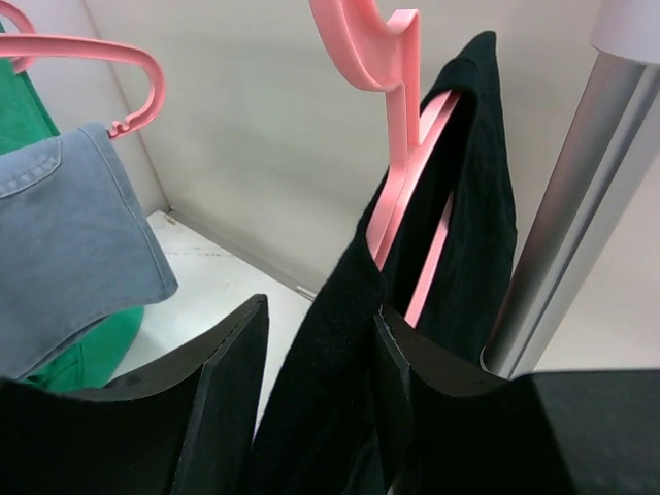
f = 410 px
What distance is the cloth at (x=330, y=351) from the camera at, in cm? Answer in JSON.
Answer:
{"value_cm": 11.5}
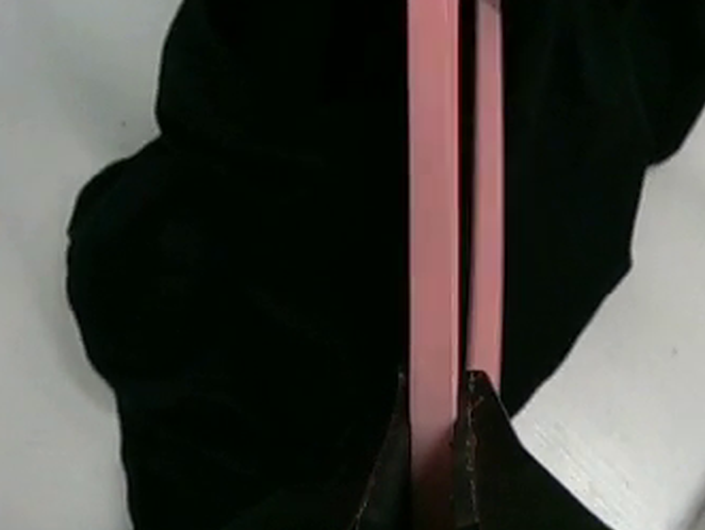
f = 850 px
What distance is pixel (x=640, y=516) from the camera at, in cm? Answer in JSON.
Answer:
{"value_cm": 38.7}
